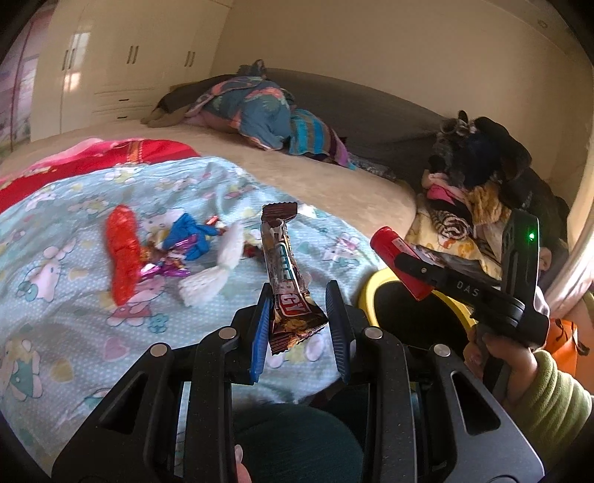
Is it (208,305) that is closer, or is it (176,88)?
(208,305)

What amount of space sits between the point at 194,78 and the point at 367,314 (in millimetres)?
3246

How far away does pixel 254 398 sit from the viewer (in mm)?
181

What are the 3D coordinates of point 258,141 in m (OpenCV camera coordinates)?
(-0.187, -0.466, 1.045)

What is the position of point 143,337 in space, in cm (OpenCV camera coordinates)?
(-16.4, 10.7, 18.6)

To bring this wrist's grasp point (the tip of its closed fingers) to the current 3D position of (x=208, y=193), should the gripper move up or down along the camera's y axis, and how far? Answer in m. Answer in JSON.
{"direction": "up", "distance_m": 0.131}

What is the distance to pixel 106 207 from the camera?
0.325m

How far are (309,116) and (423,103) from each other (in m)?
1.006

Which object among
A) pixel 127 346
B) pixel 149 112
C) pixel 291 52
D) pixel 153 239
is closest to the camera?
pixel 127 346

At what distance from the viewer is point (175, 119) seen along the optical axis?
1.251 metres

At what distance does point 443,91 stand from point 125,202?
6.783 ft

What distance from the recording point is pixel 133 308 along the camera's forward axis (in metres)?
0.212

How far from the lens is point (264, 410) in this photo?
15.9cm

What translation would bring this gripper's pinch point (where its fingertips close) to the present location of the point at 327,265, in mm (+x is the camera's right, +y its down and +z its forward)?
(53, 15, 262)

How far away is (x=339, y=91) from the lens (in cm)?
156.5

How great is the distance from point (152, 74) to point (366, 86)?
2.339 metres

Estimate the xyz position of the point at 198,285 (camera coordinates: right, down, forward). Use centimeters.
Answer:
(-11.2, 5.6, 23.9)

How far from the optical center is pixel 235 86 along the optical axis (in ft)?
3.733

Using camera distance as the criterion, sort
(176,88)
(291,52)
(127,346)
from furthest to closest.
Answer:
(291,52) → (176,88) → (127,346)

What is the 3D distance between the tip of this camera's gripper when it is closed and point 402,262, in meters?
0.140

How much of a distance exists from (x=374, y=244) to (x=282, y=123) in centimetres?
105.9

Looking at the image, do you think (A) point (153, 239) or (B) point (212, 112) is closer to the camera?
(A) point (153, 239)

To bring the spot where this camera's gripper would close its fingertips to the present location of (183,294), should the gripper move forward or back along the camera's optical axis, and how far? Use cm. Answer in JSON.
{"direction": "forward", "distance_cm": 9.9}

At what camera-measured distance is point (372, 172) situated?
137.1cm

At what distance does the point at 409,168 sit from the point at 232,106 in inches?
48.31

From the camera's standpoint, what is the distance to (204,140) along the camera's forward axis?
104.1 cm
